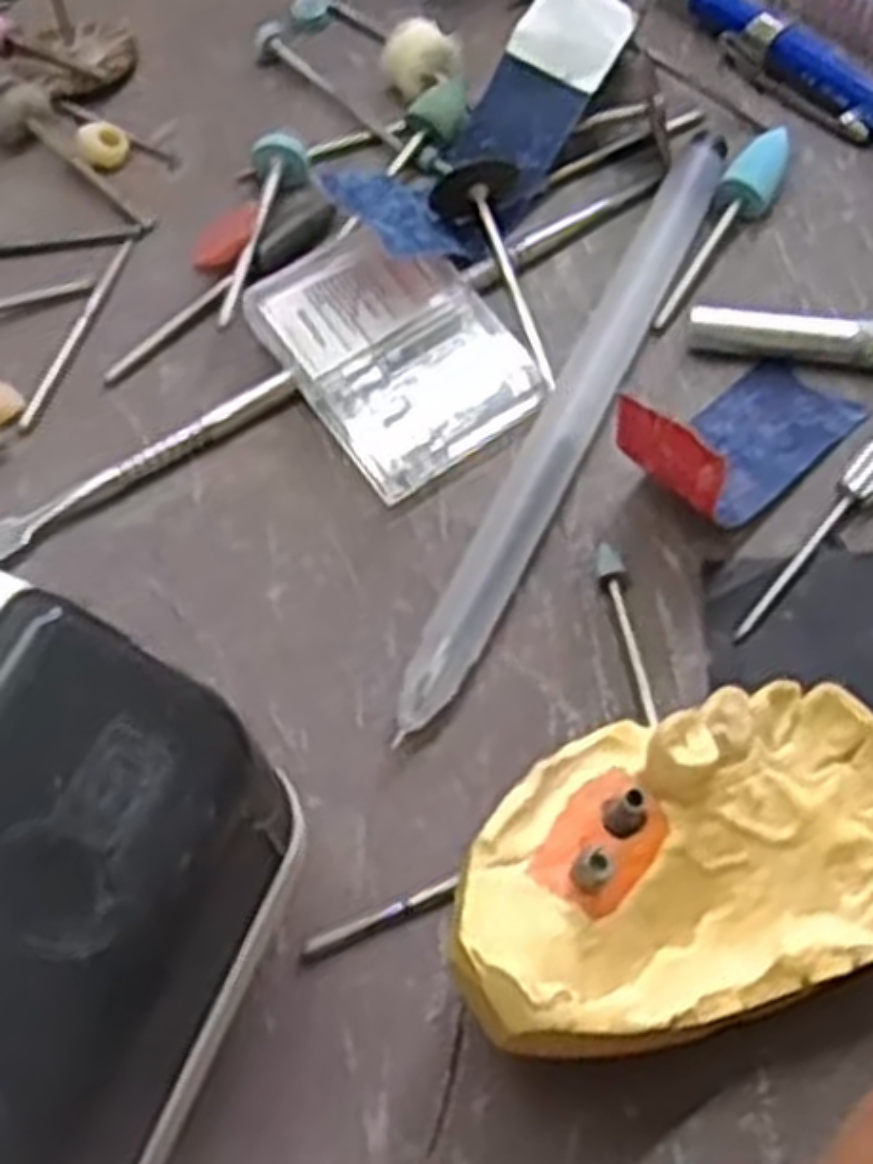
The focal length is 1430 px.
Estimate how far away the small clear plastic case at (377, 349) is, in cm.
24.2
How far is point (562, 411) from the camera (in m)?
0.23
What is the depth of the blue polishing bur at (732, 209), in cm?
26.0
